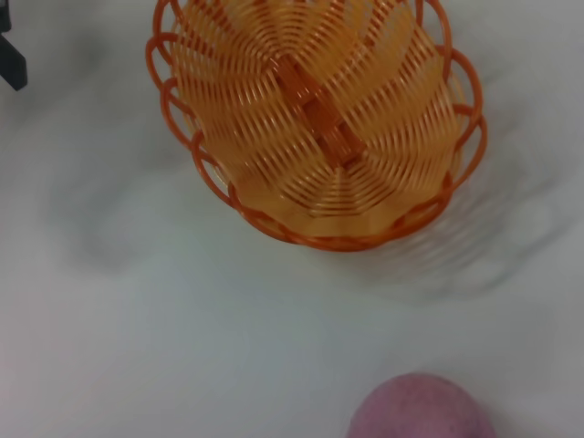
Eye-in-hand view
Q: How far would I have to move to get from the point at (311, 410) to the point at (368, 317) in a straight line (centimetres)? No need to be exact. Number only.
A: 4
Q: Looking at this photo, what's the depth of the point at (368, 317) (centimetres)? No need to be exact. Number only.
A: 23
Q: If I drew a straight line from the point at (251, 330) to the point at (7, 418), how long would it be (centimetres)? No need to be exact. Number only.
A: 12
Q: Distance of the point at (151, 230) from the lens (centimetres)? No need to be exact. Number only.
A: 27
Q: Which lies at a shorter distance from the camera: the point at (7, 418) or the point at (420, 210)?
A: point at (420, 210)
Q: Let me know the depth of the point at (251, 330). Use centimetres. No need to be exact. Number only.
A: 24
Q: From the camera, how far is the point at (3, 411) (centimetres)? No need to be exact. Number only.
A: 25
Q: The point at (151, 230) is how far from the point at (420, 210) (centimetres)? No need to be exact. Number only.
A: 13
